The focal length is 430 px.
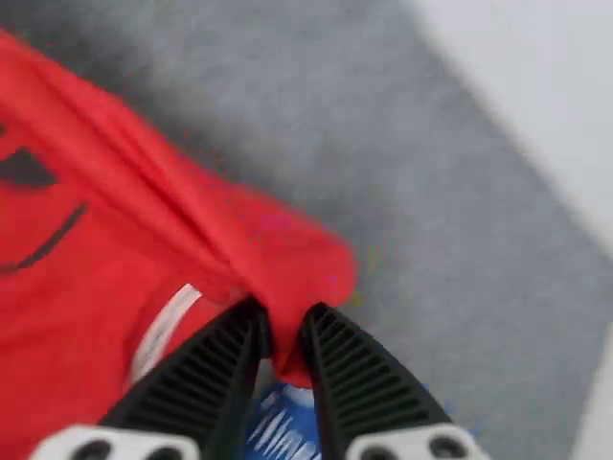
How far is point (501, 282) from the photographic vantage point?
1.113 ft

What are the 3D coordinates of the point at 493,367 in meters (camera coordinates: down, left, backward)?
(0.107, -0.146, -0.332)

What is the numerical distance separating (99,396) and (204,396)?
145mm

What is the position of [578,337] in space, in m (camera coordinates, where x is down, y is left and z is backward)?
(0.098, -0.242, -0.382)

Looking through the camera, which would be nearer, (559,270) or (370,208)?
(370,208)

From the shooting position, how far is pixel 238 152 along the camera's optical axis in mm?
262

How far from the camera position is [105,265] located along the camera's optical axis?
0.210 meters

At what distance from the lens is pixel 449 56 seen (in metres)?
0.318

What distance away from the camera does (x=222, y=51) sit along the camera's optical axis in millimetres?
251

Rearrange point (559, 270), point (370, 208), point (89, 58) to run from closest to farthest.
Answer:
point (89, 58) < point (370, 208) < point (559, 270)

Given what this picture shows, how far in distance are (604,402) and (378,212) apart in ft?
0.927

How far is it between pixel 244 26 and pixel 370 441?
0.805 ft

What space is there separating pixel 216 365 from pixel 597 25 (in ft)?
0.996

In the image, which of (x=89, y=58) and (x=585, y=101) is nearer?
(x=89, y=58)

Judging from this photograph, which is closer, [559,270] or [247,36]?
[247,36]

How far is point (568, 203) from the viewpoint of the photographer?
1.192 feet

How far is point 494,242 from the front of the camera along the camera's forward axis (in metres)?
0.338

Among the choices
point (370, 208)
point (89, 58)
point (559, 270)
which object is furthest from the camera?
point (559, 270)

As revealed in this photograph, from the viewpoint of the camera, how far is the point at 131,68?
0.237 meters

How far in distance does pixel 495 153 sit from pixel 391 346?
0.566 feet

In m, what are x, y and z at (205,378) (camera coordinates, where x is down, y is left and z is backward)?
(0.032, 0.020, -0.092)

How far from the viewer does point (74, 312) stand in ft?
0.673

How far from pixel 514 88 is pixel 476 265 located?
13.3 cm
